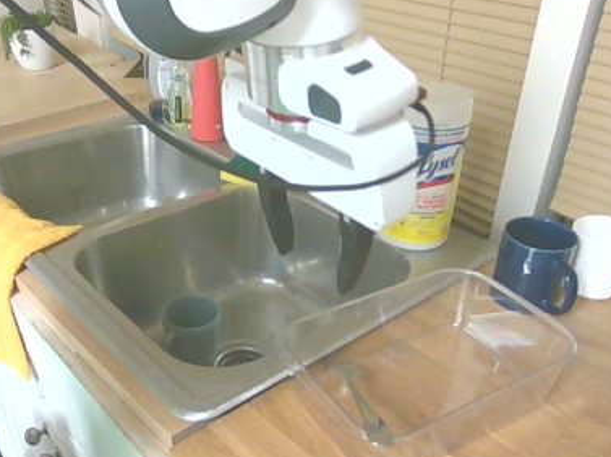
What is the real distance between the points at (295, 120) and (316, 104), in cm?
4.2
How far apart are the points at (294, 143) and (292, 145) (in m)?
0.003
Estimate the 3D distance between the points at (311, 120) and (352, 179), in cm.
5.0
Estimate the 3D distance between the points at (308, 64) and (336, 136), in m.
0.05
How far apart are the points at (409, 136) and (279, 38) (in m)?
0.11
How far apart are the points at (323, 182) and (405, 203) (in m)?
0.07
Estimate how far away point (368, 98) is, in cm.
41.1
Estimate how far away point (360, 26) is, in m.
0.43
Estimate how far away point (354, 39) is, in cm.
43.4
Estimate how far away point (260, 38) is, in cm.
43.7
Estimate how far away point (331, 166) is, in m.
0.47
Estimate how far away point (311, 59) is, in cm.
42.6
